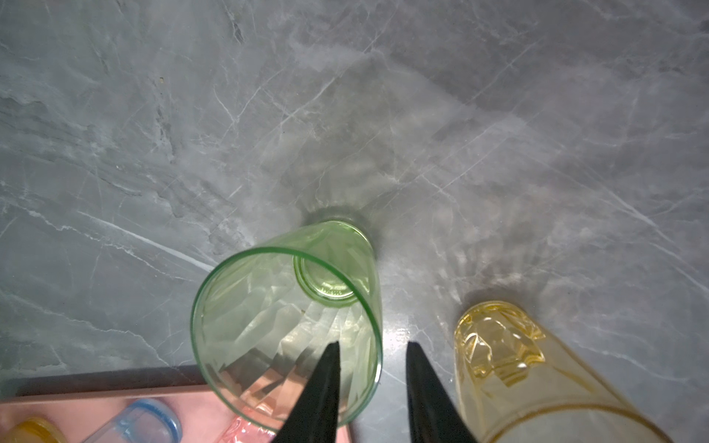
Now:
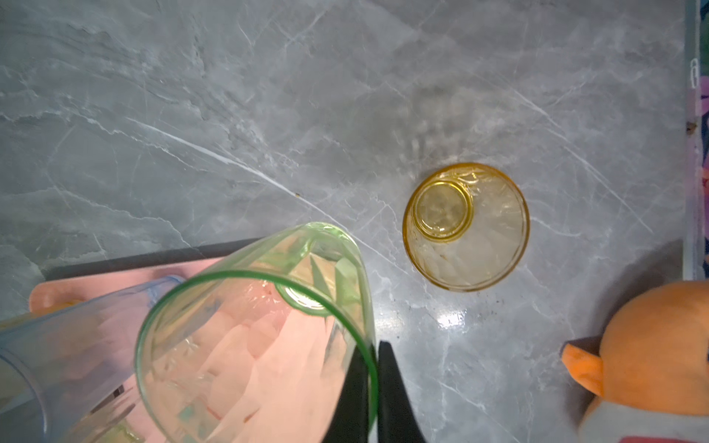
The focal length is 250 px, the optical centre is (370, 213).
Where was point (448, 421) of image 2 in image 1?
out of view
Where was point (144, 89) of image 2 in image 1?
[96, 175]
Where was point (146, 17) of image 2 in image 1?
[92, 83]
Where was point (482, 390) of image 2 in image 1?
out of view
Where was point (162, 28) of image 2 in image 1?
[114, 97]
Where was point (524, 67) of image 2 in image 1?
[626, 160]
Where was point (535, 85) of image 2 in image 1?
[640, 184]
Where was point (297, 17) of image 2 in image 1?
[295, 84]
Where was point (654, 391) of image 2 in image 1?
out of view
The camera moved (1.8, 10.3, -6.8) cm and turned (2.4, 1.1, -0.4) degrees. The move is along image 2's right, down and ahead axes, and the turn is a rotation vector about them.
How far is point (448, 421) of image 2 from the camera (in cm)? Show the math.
Same point in image 1: out of view, so can't triangulate
Estimated depth ≈ 29.0 cm
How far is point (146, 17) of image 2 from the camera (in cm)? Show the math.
Same point in image 1: (92, 83)
Lens distortion: small, but non-square pixels can throw off triangulation
Estimated depth ≈ 25.5 cm
